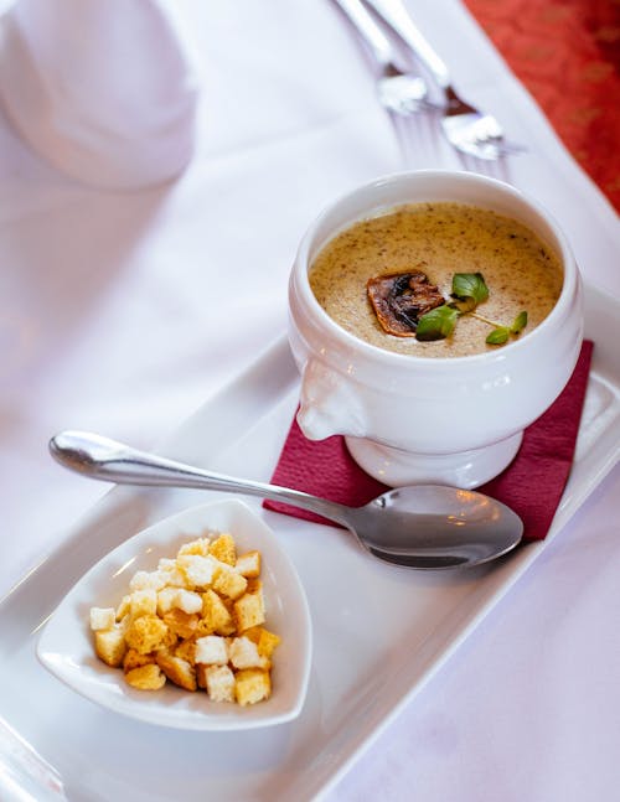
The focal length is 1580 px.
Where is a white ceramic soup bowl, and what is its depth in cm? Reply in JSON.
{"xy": [428, 391], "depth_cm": 58.4}
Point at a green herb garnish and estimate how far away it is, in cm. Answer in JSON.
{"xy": [463, 306], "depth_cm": 62.0}
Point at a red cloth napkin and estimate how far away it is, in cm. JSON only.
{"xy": [510, 487], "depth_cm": 64.7}
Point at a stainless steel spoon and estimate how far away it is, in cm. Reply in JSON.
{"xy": [373, 524], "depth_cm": 63.7}
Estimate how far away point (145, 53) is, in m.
0.73
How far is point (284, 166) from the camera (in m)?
0.80
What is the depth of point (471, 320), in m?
0.62
